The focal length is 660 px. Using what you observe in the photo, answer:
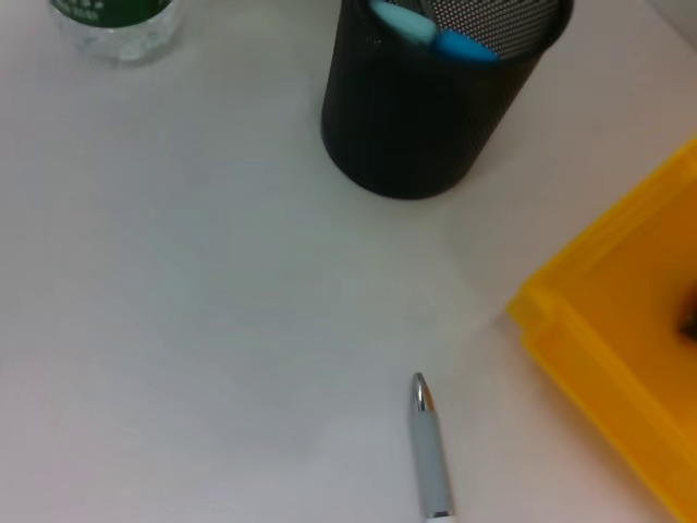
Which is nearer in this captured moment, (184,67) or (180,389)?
(180,389)

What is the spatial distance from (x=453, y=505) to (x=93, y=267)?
177mm

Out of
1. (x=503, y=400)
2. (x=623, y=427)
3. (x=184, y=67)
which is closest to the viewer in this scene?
(x=623, y=427)

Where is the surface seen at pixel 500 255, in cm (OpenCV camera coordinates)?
(6.8, -0.4, 31.3)

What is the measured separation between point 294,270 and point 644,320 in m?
0.164

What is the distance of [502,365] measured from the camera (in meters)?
0.293

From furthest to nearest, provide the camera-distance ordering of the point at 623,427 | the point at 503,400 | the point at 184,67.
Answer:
the point at 184,67 > the point at 503,400 > the point at 623,427

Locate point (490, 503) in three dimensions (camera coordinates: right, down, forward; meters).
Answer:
(0.055, 0.098, 0.270)

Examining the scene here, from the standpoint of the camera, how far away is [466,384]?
0.941 feet

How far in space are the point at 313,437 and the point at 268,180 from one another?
0.119 m

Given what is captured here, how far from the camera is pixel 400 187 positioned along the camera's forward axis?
308mm

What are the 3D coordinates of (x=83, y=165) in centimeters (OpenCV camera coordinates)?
(-12.1, -4.4, 29.6)

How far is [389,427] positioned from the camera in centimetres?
27.5

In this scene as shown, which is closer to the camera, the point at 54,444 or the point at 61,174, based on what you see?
the point at 54,444

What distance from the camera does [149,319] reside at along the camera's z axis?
0.275 meters

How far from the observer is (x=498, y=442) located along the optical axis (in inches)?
11.02

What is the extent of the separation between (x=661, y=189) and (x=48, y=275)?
0.785ft

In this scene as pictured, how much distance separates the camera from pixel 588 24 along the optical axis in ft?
1.230

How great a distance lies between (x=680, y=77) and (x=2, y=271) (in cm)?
35.6

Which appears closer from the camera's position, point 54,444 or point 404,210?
point 54,444

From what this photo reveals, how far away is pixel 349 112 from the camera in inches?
10.77

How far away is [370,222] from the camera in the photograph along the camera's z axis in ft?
1.011

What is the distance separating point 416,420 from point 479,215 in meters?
0.105
